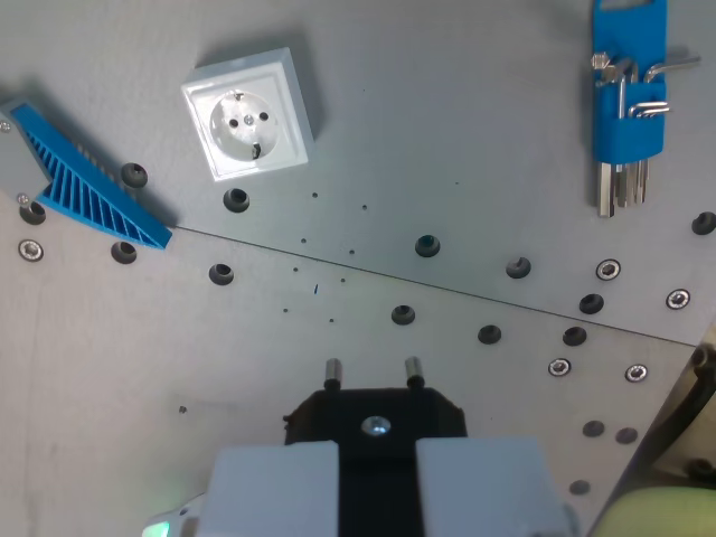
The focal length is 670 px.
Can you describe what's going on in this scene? A gripper reaches in from the bottom edge over a grey metal surface dotted with dark holes and a few bolts. A white power socket sits near the top, with a blue ribbed wedge-shaped part at the left and a blue holder of metal hex keys at the upper right. Nothing appears to be held by the gripper.
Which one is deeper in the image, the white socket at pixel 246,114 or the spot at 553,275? The spot at 553,275
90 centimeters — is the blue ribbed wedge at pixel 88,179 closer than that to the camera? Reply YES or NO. YES
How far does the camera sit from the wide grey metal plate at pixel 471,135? 46 centimeters
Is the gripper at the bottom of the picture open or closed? It looks open.
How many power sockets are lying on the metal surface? There is one power socket.
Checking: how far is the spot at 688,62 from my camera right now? 43 centimeters
